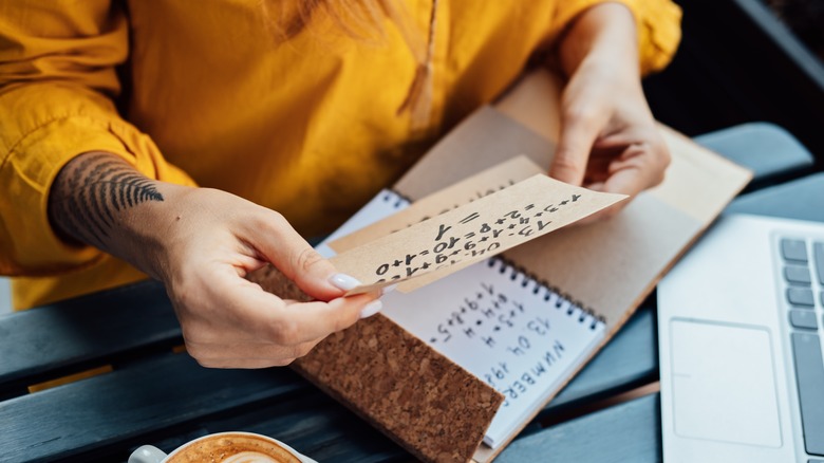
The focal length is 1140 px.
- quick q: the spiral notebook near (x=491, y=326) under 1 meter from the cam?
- Yep.
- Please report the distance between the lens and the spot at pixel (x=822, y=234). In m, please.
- Roughly 0.793 meters.
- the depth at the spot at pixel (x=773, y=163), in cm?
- Roughly 87.2 centimeters.
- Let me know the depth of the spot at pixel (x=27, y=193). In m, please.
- Roughly 0.693 meters.
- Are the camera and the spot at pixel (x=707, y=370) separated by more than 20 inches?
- Yep.
